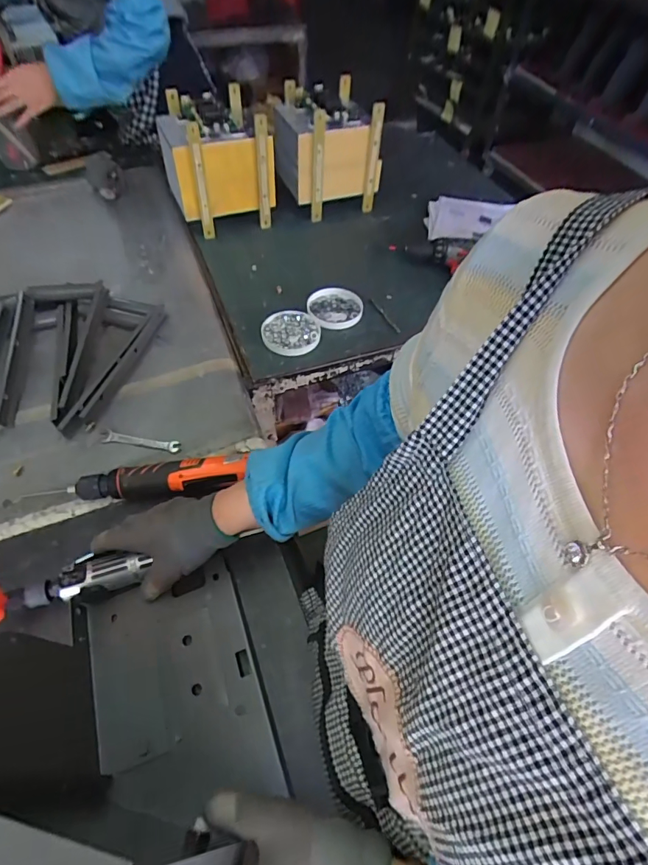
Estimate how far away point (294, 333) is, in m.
0.80
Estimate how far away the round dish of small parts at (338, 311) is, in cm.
85.9
